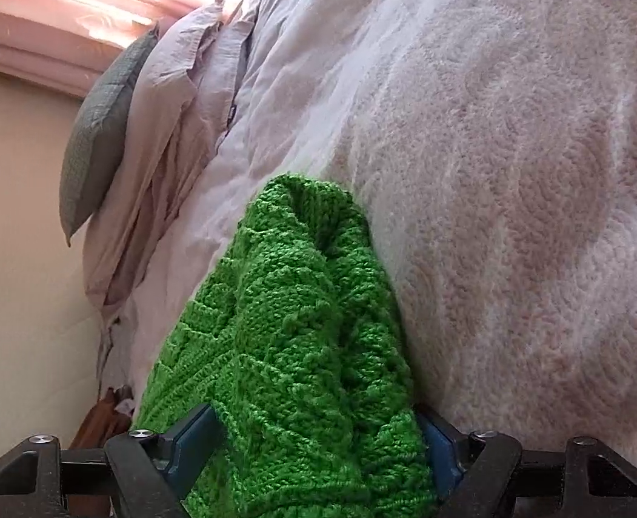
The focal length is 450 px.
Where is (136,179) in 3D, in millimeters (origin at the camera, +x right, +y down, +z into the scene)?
(-359, -163, 836)

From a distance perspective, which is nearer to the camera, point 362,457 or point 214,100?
point 362,457

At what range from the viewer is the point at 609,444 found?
76mm

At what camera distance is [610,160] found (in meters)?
0.099

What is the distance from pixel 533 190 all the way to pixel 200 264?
463 mm

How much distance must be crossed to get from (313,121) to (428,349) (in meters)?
0.269

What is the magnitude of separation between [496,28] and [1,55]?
2.413 meters

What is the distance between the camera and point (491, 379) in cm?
11.2

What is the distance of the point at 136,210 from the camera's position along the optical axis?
0.885m

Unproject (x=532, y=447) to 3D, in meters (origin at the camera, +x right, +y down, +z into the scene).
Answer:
(0.054, 0.046, 0.096)

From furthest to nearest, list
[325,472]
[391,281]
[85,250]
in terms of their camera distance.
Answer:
[85,250]
[391,281]
[325,472]

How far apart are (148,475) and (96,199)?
1.029 meters

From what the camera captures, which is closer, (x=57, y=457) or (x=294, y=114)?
(x=57, y=457)

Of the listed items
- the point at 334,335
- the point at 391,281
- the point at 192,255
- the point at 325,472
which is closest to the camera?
the point at 325,472

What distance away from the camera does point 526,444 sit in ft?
0.319

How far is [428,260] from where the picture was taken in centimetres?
14.7

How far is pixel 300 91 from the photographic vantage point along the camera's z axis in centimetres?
41.1

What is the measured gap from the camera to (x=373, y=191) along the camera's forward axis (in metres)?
0.184

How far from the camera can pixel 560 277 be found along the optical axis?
10.4cm

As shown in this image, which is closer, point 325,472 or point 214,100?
point 325,472

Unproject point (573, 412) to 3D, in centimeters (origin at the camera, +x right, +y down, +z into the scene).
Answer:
(6.0, 3.5, 8.9)

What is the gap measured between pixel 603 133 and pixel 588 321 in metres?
0.053

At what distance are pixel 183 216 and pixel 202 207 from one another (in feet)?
0.454
